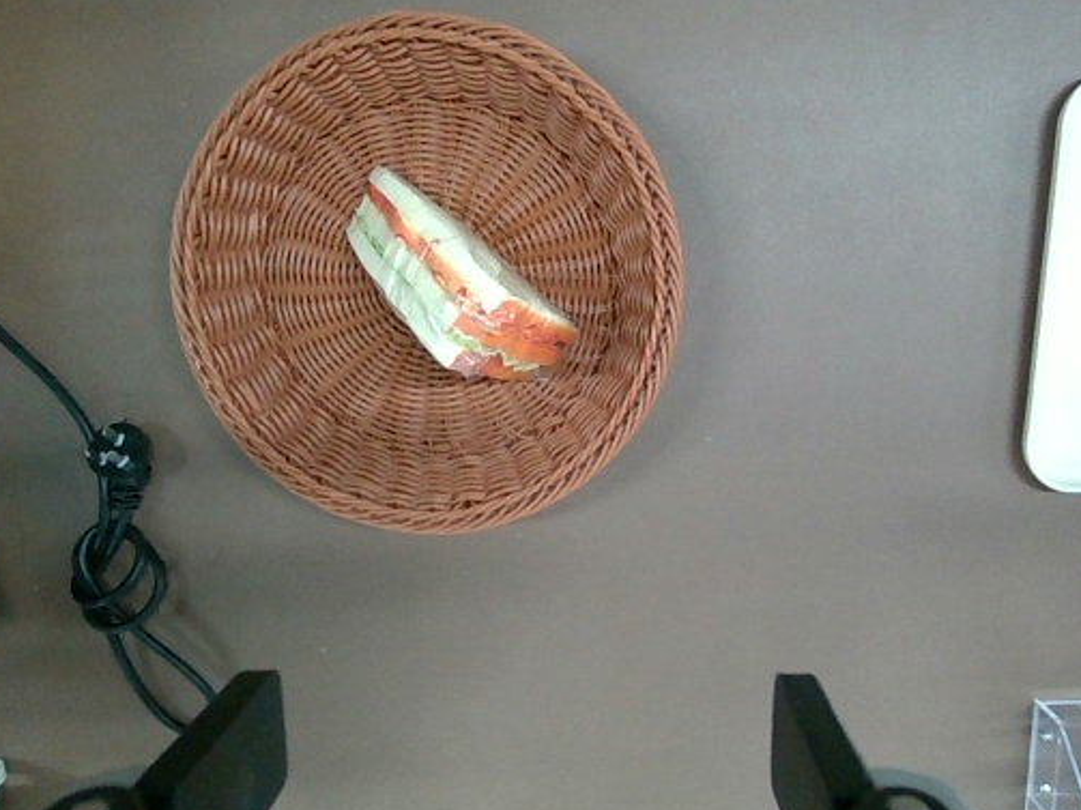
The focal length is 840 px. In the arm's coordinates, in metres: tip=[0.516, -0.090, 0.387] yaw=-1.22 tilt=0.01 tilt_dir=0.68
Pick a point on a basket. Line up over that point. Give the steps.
Basket: pixel (291, 368)
Spot straight below the gripper: (576, 417)
Gap right in the image ≈ -0.179 m
Gap up in the image ≈ 0.031 m
Image right, in the arm's axes = (cos(yaw), sin(yaw)) = (cos(-1.22), sin(-1.22)) = (0.344, -0.939)
Image up, in the arm's axes = (-sin(yaw), cos(yaw)) = (0.939, 0.344)
Move = gap right × image right + gap up × image up = -0.179 × (0.344, -0.939) + 0.031 × (0.939, 0.344) = (-0.032, 0.179) m
Goal = tip + move = (0.516, -0.090) + (-0.032, 0.179) = (0.484, 0.089) m
Length of the move = √((-0.032)² + 0.179²) = 0.182 m
Lined up already (within 0.02 m)? 0.182 ≥ 0.02, so no
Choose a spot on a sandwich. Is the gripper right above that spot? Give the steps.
Sandwich: pixel (458, 280)
Spot straight below the gripper: (576, 417)
Gap right in the image ≈ -0.055 m
Gap up in the image ≈ 0.083 m
Image right, in the arm's axes = (cos(yaw), sin(yaw)) = (cos(-1.22), sin(-1.22)) = (0.344, -0.939)
Image up, in the arm's axes = (-sin(yaw), cos(yaw)) = (0.939, 0.344)
Move = gap right × image right + gap up × image up = -0.055 × (0.344, -0.939) + 0.083 × (0.939, 0.344) = (0.059, 0.080) m
Goal = tip + move = (0.516, -0.090) + (0.059, 0.080) = (0.575, -0.010) m
Length of the move = √(0.059² + 0.080²) = 0.099 m
Lined up (within 0.02 m)? 0.099 ≥ 0.02, so no
